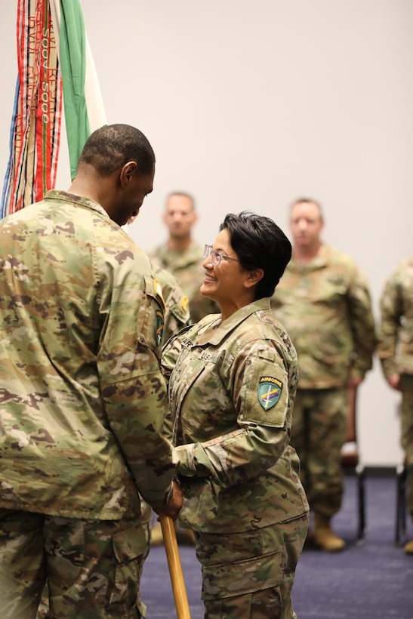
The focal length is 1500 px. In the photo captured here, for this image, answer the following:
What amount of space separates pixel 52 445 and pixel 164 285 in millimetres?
2079

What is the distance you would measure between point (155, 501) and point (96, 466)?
288 mm

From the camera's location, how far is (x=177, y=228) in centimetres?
893

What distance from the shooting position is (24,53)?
4479 millimetres

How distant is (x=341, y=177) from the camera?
11.3m

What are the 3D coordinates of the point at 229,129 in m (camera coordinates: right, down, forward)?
(0.17, -1.35, 11.26)

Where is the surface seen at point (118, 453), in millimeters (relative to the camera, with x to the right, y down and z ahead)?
(-199, 324, 3374)

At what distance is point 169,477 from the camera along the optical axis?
3480mm

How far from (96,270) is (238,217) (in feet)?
2.84

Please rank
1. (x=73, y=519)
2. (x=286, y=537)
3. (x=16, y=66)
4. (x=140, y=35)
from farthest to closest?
(x=140, y=35)
(x=16, y=66)
(x=286, y=537)
(x=73, y=519)

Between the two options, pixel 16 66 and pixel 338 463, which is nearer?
pixel 16 66

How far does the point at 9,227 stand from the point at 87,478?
1.93 ft

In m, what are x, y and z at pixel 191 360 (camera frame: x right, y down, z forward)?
(-0.04, 0.14, 4.05)

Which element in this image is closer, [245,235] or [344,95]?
[245,235]

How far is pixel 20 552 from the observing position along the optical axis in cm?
331

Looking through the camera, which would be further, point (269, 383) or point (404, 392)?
point (404, 392)

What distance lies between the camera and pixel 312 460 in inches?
323

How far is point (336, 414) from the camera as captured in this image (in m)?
8.15

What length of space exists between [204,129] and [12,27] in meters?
5.92

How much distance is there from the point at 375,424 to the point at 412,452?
3241 mm

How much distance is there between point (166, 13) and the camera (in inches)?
419

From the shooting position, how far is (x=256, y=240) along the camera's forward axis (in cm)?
400

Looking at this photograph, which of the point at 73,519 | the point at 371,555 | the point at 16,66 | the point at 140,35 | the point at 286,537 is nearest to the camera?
the point at 73,519
